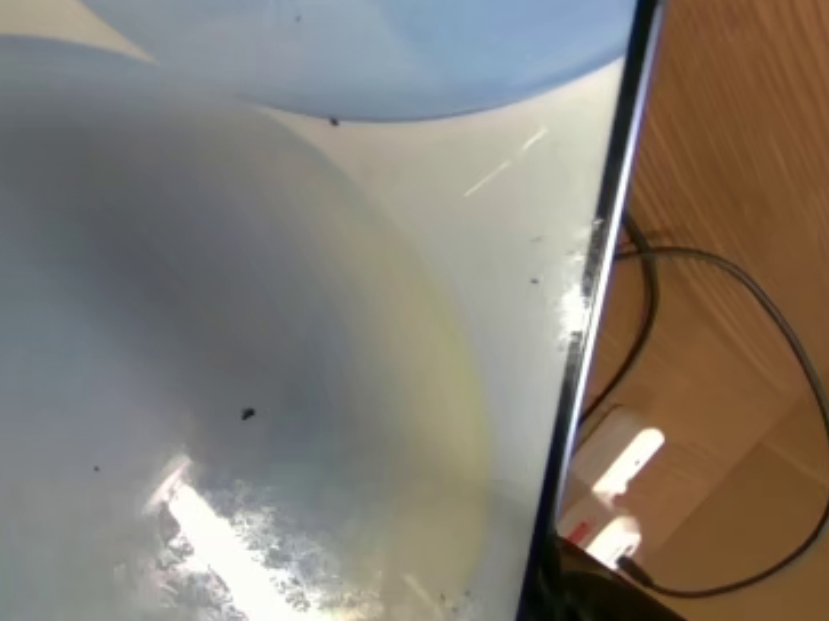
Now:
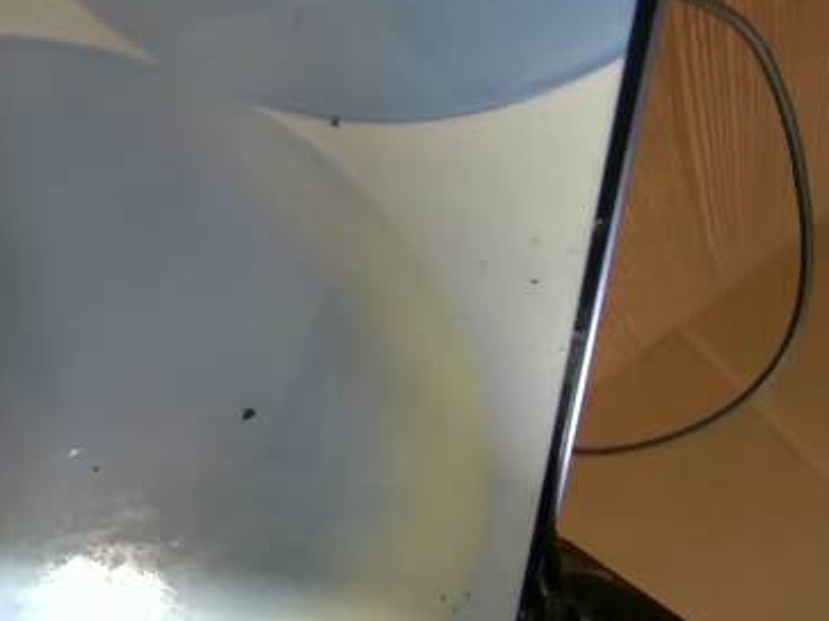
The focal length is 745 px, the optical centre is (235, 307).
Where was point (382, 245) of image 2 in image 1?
moved
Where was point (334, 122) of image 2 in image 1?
moved
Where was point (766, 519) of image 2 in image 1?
out of view
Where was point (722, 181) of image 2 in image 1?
[755, 330]
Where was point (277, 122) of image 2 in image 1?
moved
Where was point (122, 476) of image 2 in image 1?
moved
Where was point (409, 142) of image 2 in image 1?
moved
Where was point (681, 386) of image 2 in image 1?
[778, 498]
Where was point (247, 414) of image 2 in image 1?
moved
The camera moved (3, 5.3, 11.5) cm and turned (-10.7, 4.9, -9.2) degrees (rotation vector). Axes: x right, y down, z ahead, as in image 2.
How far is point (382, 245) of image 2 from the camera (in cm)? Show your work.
In image 1: it moved, so can't triangulate
Depth ≈ 7.2 cm
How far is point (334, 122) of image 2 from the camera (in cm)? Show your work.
In image 1: it moved, so can't triangulate
Depth ≈ 6.8 cm
